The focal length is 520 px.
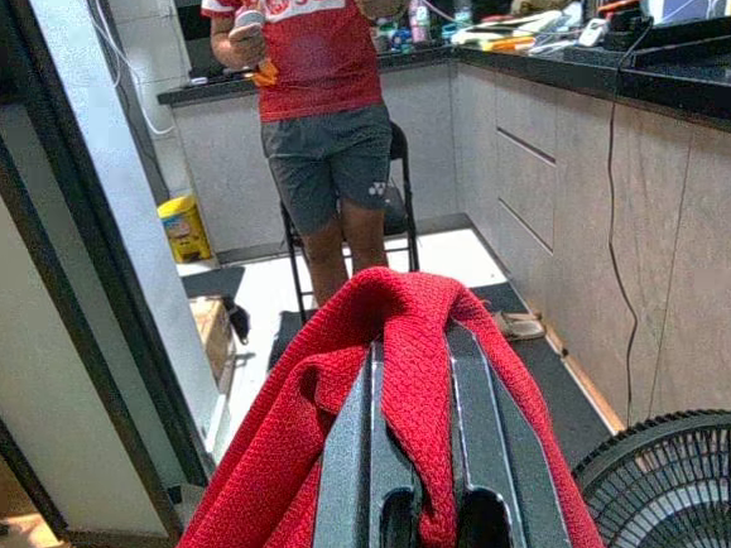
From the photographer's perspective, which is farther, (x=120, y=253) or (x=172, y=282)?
(x=172, y=282)

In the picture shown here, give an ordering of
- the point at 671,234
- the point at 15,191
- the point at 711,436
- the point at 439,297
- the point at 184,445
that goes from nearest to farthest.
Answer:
the point at 439,297, the point at 711,436, the point at 15,191, the point at 671,234, the point at 184,445

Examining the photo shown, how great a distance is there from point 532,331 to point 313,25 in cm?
102.2

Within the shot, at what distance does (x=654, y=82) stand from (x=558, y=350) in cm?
80.3

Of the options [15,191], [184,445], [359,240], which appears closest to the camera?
[15,191]

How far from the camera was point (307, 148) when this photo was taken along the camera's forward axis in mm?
1230

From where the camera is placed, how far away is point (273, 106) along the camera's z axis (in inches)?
48.78

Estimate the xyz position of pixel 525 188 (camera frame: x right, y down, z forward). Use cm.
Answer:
(45.2, -24.1, 145.6)

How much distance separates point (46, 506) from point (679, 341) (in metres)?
1.235

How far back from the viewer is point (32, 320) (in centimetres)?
83.3

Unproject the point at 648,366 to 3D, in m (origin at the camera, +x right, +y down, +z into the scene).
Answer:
(0.531, 0.174, 0.976)

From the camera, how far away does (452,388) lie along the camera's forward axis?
0.082m

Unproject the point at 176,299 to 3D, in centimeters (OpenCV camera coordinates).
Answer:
(-42.4, 5.7, 114.2)

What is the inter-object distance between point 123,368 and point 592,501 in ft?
2.780

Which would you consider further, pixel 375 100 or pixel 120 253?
pixel 375 100

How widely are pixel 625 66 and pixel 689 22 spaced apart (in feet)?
0.480

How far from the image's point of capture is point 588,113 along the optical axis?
3.409 feet

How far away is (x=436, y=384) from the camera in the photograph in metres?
0.080

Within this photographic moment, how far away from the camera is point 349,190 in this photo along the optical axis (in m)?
1.286

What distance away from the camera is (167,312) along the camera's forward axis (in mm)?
1086

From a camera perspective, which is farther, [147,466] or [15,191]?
[147,466]

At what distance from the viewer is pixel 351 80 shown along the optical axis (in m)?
1.207

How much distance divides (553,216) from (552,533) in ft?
4.350
